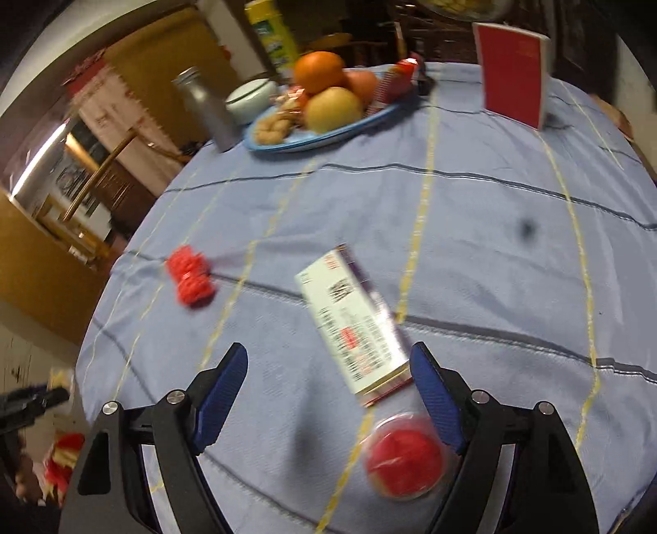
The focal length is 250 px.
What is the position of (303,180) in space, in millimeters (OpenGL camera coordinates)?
(-31, 117, -282)

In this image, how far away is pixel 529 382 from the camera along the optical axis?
0.111 metres

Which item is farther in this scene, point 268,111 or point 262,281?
point 268,111

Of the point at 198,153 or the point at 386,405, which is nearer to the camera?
the point at 386,405

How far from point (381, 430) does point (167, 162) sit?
2036 millimetres

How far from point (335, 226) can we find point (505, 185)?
172 millimetres

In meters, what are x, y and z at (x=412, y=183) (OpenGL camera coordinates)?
(0.080, 0.093, -0.223)

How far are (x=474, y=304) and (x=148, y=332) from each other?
1.141ft

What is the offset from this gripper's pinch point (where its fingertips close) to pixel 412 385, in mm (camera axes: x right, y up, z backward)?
(50, -29, -13)

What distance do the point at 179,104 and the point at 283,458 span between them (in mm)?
2299

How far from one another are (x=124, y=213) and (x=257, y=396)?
113.0 centimetres

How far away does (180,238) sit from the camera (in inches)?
12.98

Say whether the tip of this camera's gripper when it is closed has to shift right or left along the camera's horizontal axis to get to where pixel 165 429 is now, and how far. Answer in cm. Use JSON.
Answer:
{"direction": "left", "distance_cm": 5.2}

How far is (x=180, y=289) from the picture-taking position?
228 millimetres

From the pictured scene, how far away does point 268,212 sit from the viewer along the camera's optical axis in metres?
0.275

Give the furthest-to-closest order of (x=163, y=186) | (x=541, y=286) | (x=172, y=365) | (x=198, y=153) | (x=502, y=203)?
(x=163, y=186) > (x=198, y=153) > (x=172, y=365) > (x=502, y=203) > (x=541, y=286)

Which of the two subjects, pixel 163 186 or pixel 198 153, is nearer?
pixel 198 153

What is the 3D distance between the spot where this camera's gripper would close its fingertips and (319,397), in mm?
52

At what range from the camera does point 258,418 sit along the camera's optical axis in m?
0.164

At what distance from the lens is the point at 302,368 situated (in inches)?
6.81

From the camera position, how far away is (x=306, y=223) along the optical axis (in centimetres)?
24.2

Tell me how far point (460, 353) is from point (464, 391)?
7.3 centimetres

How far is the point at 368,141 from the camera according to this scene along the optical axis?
0.279 metres

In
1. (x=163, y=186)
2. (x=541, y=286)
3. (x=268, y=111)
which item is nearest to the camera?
(x=541, y=286)

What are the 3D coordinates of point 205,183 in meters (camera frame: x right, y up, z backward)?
(-0.224, 0.174, -0.394)

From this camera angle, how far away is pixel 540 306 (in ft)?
0.426

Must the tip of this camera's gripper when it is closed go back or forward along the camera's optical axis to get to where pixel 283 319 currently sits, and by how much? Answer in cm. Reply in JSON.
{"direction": "forward", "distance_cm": 7.0}
